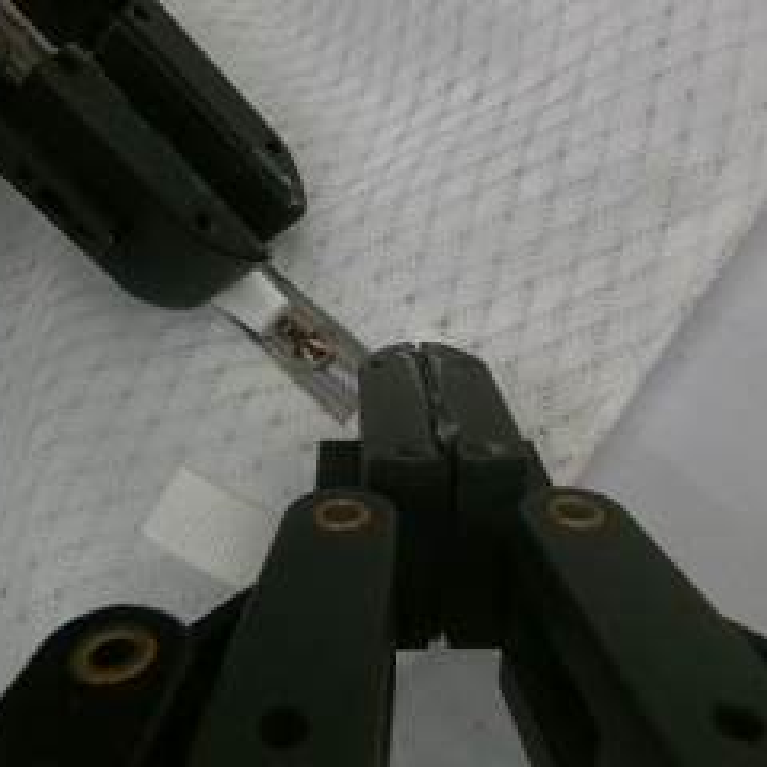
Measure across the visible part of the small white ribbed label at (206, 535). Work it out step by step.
Real size ≈ 1.3 cm
Edges: (193, 566), (226, 490)
Apparent size = √((226 - 193)² + (566 - 490)²) = 83 px
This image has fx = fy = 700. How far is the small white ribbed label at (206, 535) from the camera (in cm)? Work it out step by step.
Depth = focal length × real size / apparent size = 700 × 1.3 / 83 = 11.0 cm
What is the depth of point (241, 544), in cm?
10.8
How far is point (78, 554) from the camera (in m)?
0.113
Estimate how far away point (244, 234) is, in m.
0.103
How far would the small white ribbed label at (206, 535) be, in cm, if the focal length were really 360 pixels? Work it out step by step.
Depth = focal length × real size / apparent size = 360 × 1.3 / 83 = 5.6 cm
